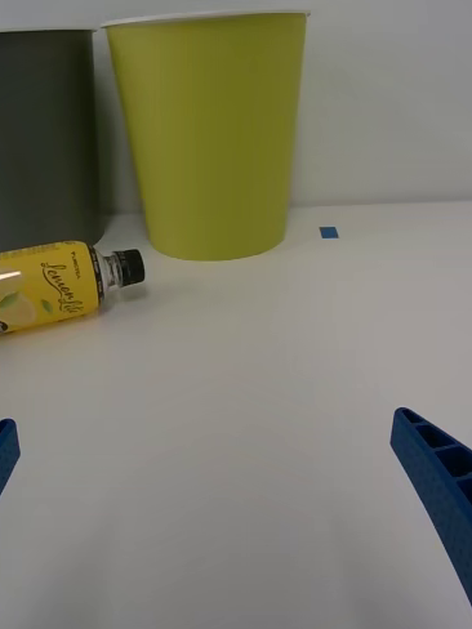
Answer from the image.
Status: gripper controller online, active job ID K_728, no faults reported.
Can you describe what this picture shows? A bottle with a dark cap lies on its side on a white surface in front of a dark gray bin and a yellow-green bin, with blue gripper fingers at the edges.
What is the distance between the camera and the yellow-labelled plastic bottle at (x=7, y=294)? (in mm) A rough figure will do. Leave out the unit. 375
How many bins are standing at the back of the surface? There are two bins.
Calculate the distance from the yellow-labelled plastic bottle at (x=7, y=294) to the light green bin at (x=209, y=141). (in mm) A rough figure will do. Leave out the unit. 227
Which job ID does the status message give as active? K_728
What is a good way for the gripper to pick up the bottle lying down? Grip it gently across its body.
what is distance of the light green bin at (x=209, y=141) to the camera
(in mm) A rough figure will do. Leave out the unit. 462
